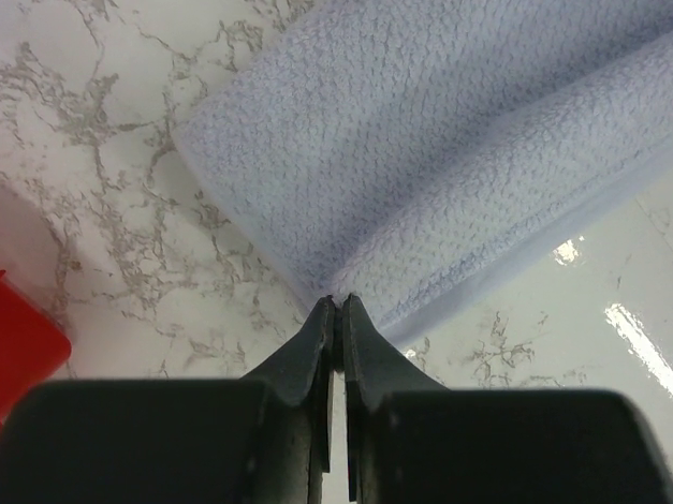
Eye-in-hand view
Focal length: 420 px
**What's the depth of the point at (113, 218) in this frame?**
0.18 m.

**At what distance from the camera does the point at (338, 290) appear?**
0.15 m.

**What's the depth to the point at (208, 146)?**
0.17 m.

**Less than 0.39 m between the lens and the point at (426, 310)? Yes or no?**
Yes.

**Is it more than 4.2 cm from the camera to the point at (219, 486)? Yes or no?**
No.

